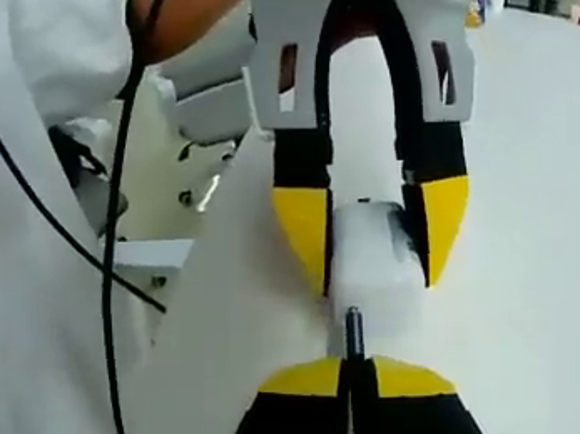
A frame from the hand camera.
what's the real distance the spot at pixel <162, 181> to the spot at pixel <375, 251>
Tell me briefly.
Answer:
approx 1696 mm
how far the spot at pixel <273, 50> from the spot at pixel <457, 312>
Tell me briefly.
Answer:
The distance is about 137 mm.
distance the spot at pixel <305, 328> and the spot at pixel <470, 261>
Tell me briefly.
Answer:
Roughly 91 mm.
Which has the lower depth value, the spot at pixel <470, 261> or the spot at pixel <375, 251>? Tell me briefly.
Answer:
The spot at pixel <375, 251>, it seems.
